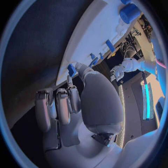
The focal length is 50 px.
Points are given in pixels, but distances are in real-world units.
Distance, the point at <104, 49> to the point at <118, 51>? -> roughly 242.4 cm
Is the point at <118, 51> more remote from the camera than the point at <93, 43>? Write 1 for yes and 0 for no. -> 1
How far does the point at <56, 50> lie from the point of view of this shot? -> Maybe 6.7 cm.
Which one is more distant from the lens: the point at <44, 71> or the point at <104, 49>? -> The more distant is the point at <104, 49>.
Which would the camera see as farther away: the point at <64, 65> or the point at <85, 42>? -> Looks like the point at <64, 65>.
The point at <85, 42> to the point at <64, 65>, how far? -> It comes to 6.7 cm.
